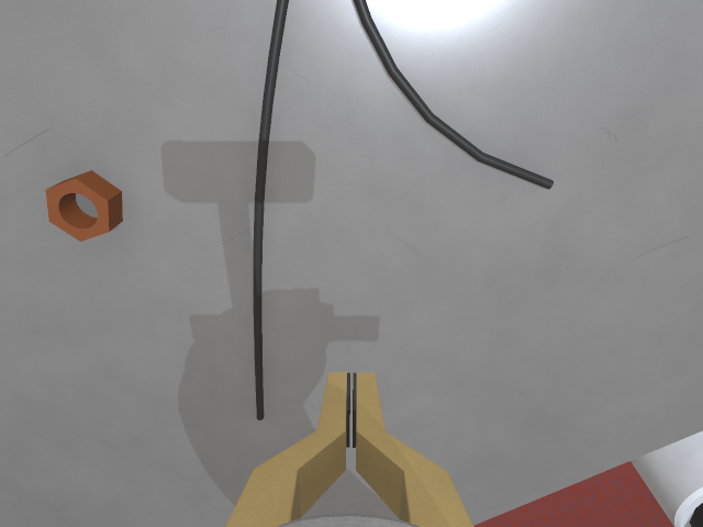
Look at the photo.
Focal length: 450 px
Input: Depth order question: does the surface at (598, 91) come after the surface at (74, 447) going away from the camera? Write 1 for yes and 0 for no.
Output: 0
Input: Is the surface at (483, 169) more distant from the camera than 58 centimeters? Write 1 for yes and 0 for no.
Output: 0
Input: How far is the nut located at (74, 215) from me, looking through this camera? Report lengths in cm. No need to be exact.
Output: 25
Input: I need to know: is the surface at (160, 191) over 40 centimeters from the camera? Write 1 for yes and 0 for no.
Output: 0
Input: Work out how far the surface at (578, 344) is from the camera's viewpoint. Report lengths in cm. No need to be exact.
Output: 31
